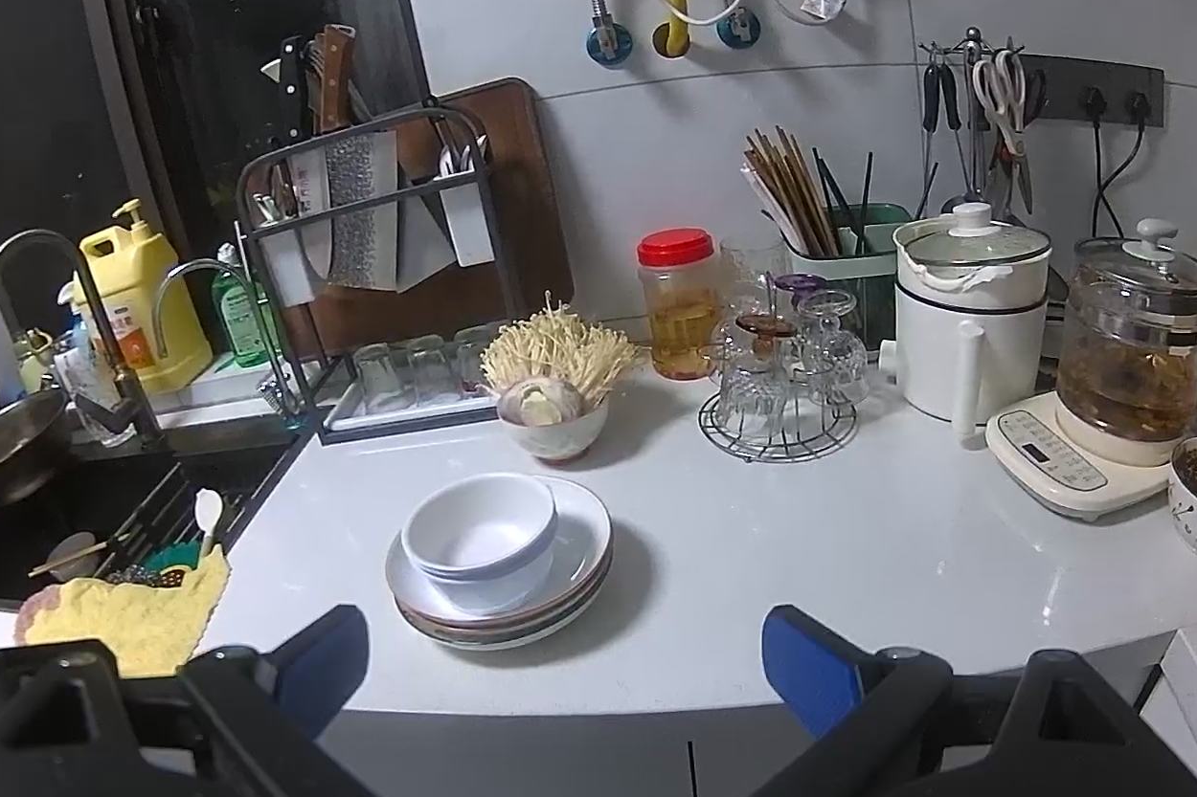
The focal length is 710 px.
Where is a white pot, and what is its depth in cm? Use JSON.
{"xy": [962, 365], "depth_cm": 57.1}
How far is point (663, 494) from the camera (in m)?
0.657
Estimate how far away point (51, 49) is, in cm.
87.8
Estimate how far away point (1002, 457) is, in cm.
55.1
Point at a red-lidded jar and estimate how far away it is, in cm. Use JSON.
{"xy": [680, 270], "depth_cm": 79.9}
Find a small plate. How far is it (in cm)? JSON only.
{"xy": [584, 529], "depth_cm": 56.5}
